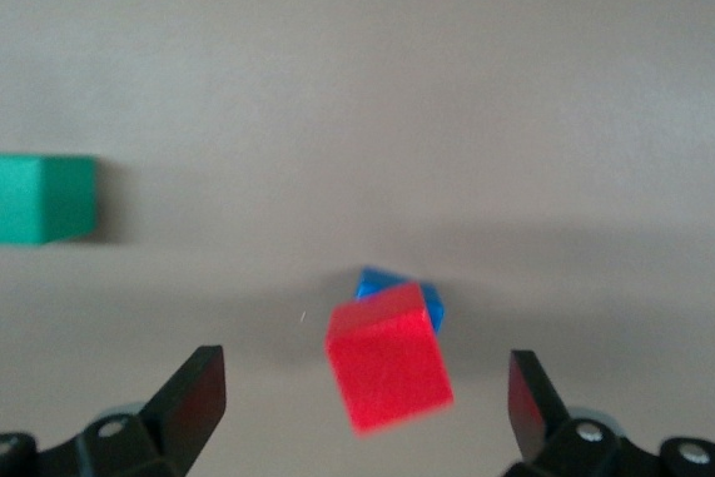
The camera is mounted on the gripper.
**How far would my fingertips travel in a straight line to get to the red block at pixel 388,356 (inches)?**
around 2.3 in

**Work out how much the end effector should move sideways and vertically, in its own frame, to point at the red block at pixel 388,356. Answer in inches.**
right by 0.2 in, down by 0.9 in

